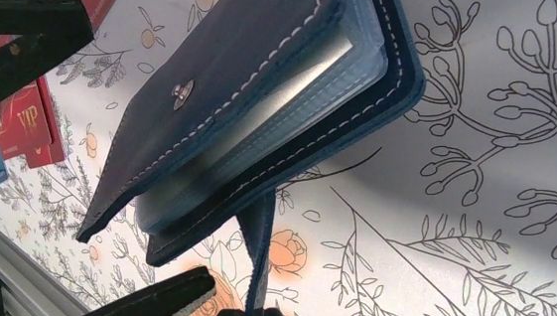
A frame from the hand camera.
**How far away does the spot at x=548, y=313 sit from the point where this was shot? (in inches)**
4.4 inches

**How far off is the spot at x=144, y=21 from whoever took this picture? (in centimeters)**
18.0 centimeters

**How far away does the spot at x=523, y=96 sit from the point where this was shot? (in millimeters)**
107 millimeters

